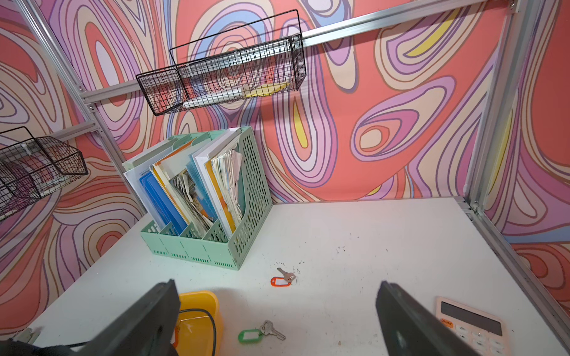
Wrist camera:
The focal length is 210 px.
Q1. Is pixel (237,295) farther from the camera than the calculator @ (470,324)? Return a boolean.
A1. True

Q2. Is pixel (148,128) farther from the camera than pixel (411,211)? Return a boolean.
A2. True

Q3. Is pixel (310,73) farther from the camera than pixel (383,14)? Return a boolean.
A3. True

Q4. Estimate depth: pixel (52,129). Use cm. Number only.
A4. 66.2

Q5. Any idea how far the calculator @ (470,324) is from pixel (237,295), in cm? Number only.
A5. 43.7

